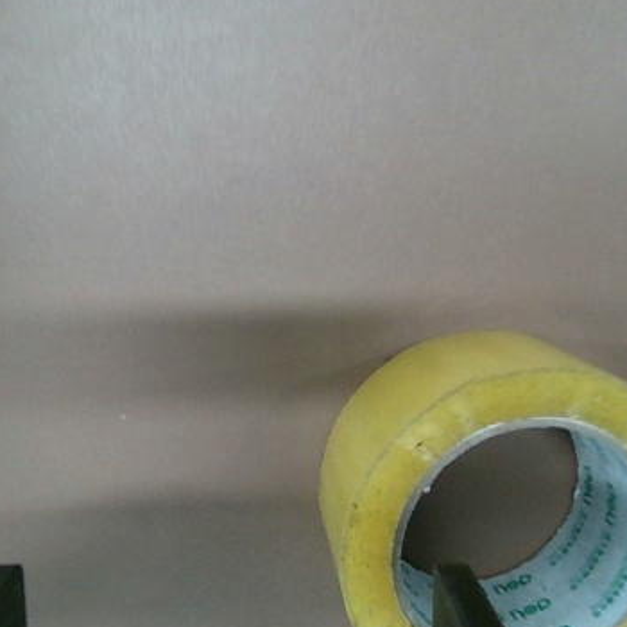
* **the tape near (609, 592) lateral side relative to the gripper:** right
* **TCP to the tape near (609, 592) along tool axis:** 4.4 cm
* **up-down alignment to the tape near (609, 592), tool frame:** down by 2.5 cm
